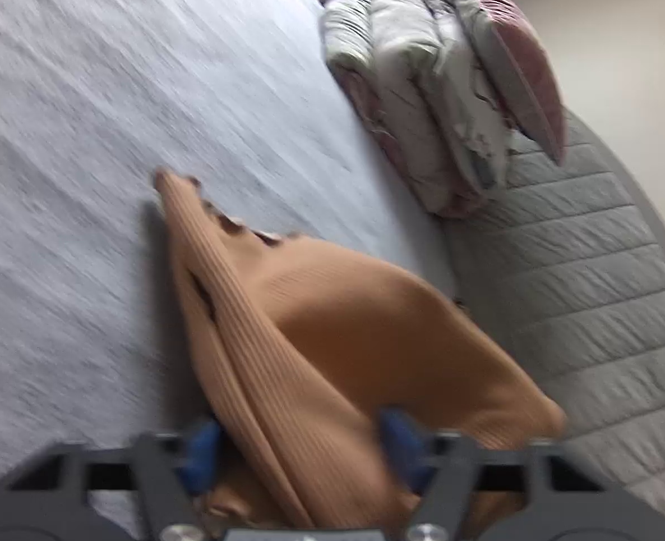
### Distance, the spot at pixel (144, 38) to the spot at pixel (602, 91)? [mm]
Around 1621 millimetres, point to point.

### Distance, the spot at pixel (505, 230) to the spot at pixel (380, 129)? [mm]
Around 455 millimetres, point to point.

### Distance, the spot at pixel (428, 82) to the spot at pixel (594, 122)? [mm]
Around 892 millimetres, point to point.

